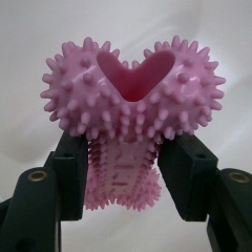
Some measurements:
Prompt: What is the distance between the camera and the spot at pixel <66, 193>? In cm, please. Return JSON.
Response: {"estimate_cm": 7.3}

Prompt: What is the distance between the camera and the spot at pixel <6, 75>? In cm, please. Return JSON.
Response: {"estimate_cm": 16.8}

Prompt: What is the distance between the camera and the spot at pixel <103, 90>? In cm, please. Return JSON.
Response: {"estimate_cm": 7.5}

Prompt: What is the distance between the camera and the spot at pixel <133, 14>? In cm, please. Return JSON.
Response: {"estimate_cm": 22.3}

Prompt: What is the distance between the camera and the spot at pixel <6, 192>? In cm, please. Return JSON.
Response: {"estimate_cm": 15.1}

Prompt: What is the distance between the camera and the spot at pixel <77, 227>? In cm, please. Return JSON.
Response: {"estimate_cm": 20.7}

